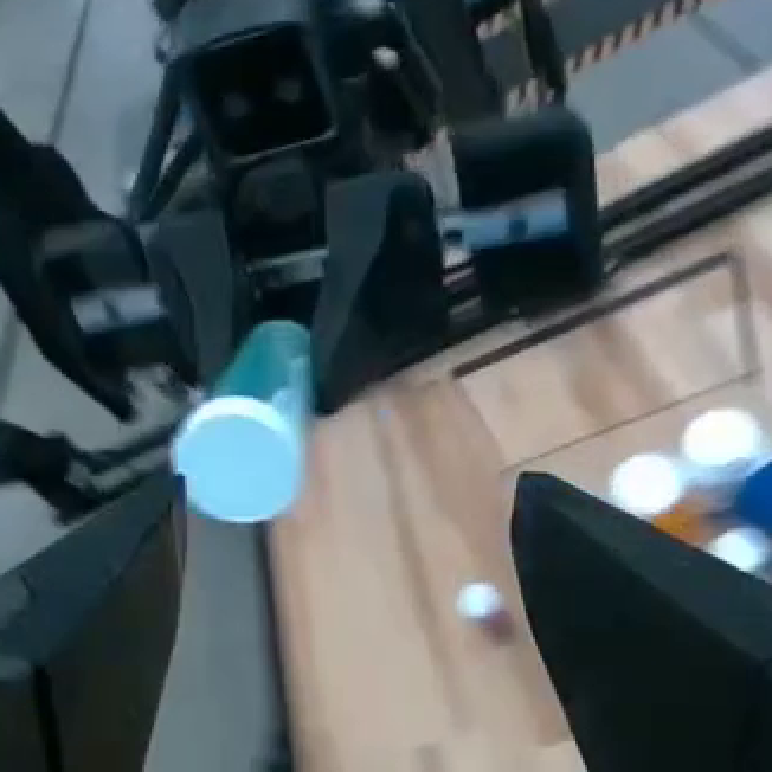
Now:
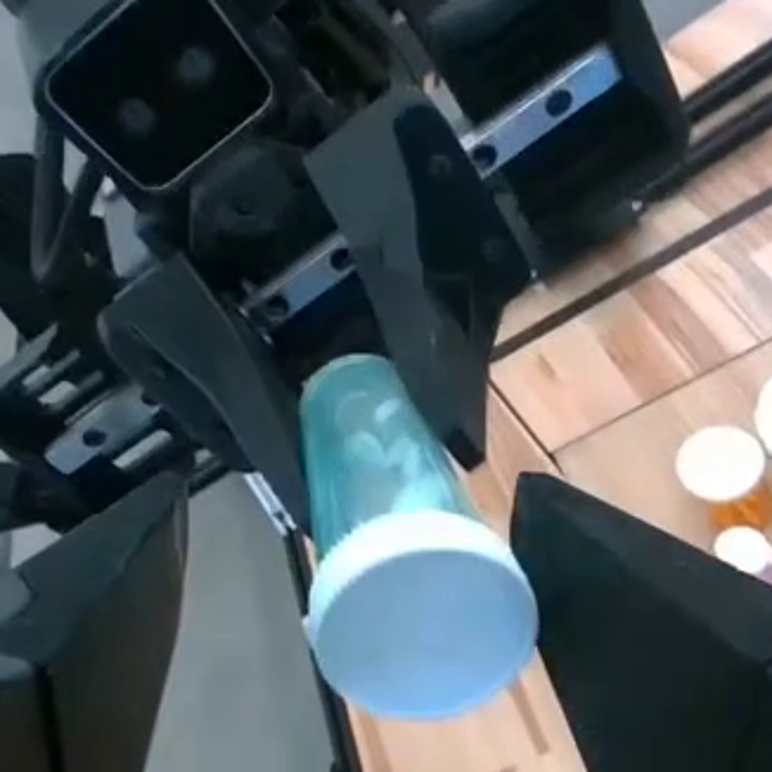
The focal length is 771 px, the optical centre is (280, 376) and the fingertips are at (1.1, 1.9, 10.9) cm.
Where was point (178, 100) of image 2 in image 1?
[269, 107]
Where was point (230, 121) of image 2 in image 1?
[298, 136]
